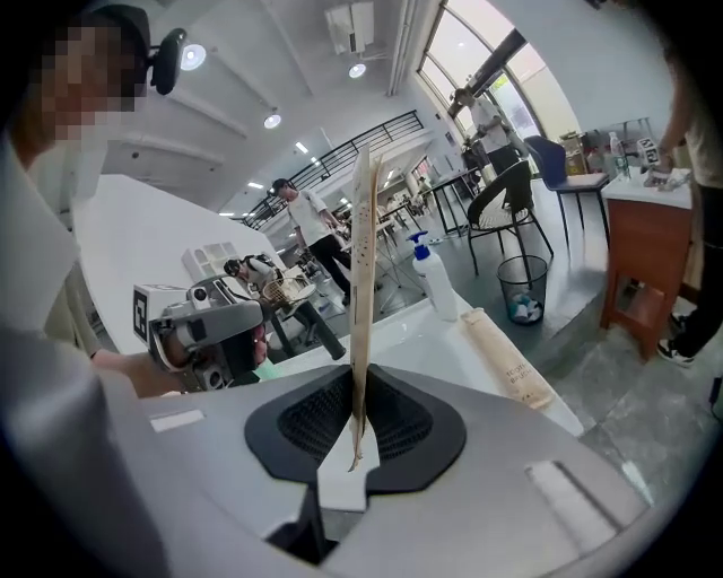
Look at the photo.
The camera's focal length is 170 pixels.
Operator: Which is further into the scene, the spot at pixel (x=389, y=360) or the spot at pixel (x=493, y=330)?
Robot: spot at pixel (x=389, y=360)
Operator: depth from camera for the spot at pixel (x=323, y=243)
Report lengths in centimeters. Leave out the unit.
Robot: 184.4
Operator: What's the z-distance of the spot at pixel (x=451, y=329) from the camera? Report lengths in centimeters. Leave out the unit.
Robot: 31.7
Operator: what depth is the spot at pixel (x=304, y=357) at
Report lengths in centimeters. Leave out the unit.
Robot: 50.8
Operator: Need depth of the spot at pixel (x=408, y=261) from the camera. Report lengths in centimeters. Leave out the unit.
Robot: 224.2
